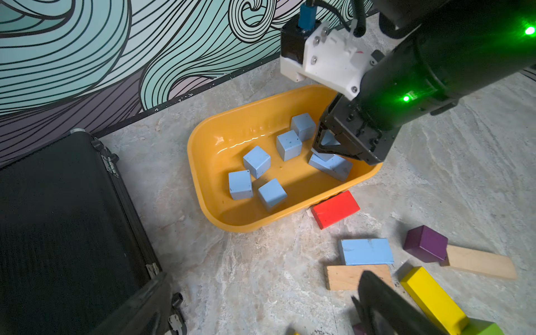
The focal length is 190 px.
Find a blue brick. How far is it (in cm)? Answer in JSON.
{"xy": [330, 167], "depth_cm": 28.9}
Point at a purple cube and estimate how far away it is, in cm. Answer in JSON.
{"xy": [424, 243], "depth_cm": 22.7}
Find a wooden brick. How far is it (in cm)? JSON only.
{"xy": [348, 278], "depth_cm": 22.6}
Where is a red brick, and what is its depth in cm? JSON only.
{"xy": [335, 208], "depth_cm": 26.3}
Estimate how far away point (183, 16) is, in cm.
32.8
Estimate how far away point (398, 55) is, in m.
0.134
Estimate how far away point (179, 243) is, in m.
0.260
